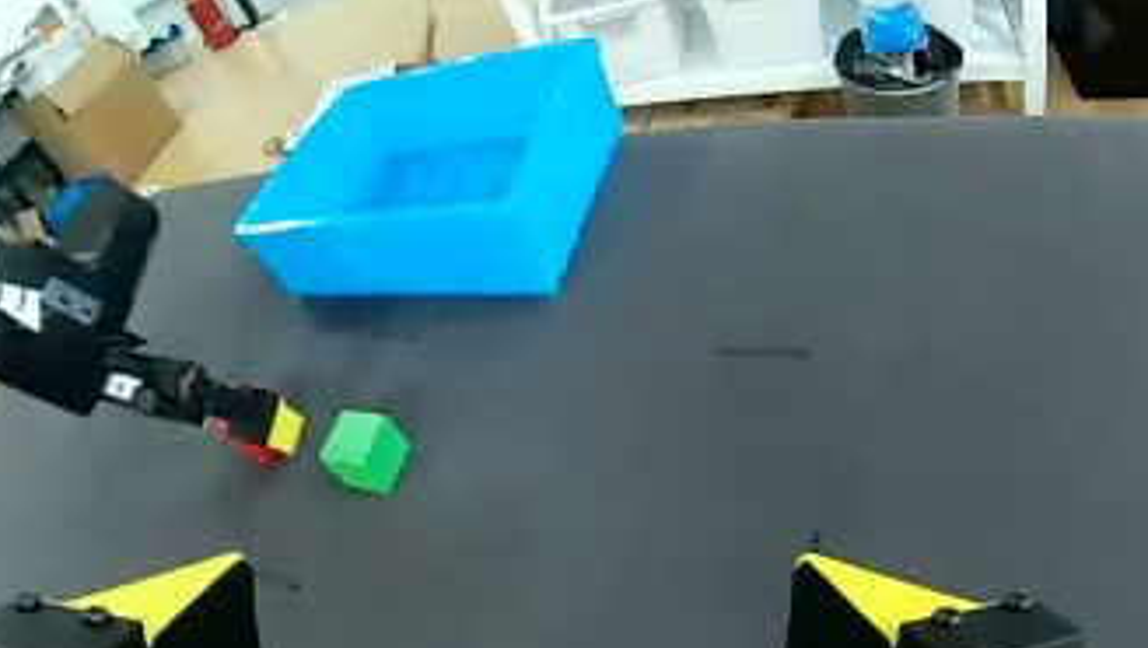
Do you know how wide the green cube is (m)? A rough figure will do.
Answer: about 0.04 metres
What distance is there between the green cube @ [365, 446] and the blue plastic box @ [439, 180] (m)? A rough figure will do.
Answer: about 0.25 metres
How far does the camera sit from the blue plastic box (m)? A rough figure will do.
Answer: about 0.54 metres
